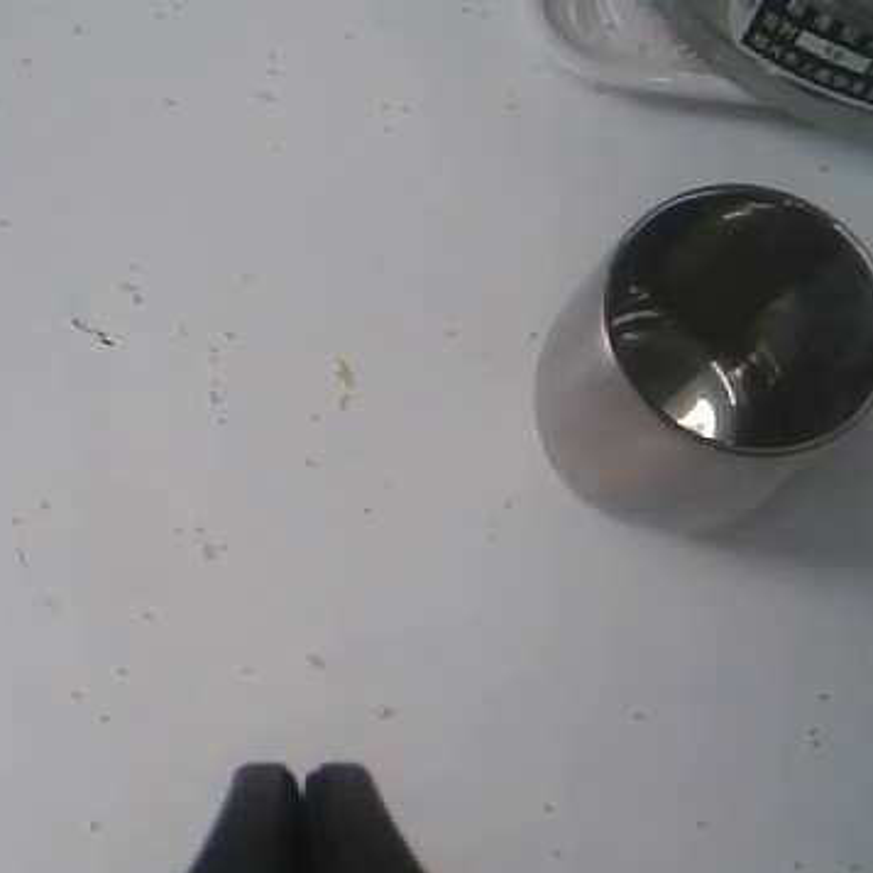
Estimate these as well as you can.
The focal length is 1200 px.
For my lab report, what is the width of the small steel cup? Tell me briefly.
6.3 centimeters or so.
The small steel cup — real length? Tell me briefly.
It's 8.9 centimeters long.
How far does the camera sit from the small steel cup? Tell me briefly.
Looks like 33.0 centimeters.
